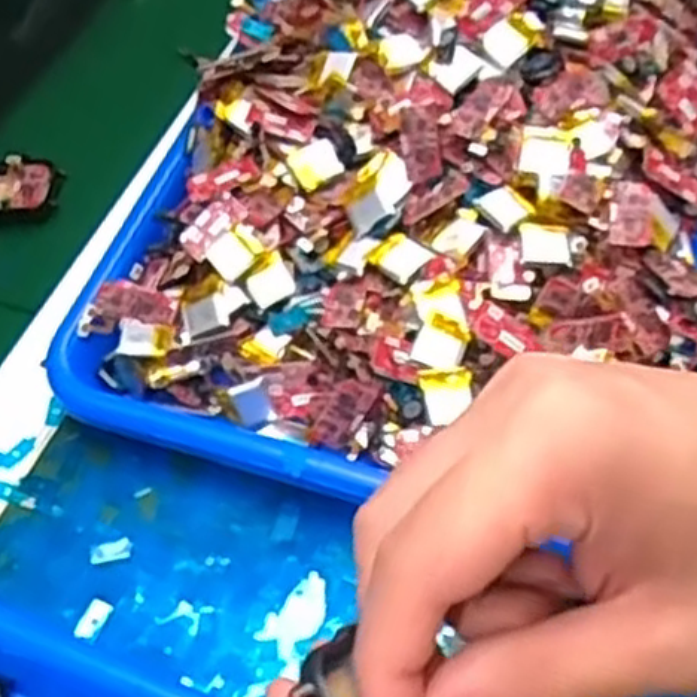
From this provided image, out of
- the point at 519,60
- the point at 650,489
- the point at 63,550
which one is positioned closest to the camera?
the point at 650,489

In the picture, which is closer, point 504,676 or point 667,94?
point 504,676

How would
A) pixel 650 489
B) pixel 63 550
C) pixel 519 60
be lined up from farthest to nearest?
1. pixel 519 60
2. pixel 63 550
3. pixel 650 489

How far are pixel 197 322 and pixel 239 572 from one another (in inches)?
4.09

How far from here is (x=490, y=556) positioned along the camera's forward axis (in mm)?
200

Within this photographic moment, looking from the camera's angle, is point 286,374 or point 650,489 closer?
point 650,489

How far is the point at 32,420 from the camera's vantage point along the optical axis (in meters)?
0.419

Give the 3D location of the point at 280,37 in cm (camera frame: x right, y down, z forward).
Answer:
(-3.1, -14.3, 45.7)

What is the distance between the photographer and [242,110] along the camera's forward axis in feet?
1.438

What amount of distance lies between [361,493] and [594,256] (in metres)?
0.128

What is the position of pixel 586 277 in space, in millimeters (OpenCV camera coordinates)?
(90, -27, 381)

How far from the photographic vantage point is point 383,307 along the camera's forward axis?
1.302ft

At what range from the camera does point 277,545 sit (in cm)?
38.1

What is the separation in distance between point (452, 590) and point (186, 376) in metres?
0.220

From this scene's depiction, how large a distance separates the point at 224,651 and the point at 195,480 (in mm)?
74

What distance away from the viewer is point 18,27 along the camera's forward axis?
1263 millimetres

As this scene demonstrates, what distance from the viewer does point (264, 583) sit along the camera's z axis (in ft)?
1.222

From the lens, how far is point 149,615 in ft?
1.201

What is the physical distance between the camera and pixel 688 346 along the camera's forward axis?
37.9 cm

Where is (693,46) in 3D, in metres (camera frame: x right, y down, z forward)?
(0.159, -0.139, 0.468)

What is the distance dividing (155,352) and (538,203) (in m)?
0.161

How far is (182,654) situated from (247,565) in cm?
4.1

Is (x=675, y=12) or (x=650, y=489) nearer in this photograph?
(x=650, y=489)
